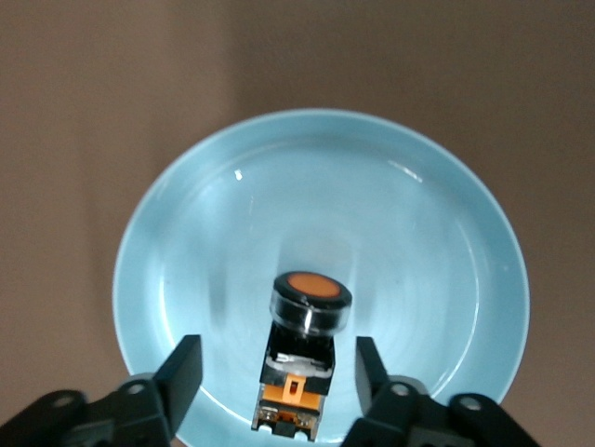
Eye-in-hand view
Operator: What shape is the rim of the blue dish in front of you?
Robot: Round, like a circle
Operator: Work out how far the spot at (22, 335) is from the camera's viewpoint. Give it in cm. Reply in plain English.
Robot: Approximately 19.8 cm.
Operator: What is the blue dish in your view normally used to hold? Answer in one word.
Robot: Food
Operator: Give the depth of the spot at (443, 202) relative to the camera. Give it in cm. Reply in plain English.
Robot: The spot at (443, 202) sits about 15.8 cm away.
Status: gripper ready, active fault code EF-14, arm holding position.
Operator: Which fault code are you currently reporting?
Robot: The active fault code is EF-14.
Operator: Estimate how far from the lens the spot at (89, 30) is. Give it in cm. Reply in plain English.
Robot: It's about 16.1 cm away.
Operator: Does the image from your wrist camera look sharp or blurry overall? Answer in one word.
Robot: Blurry
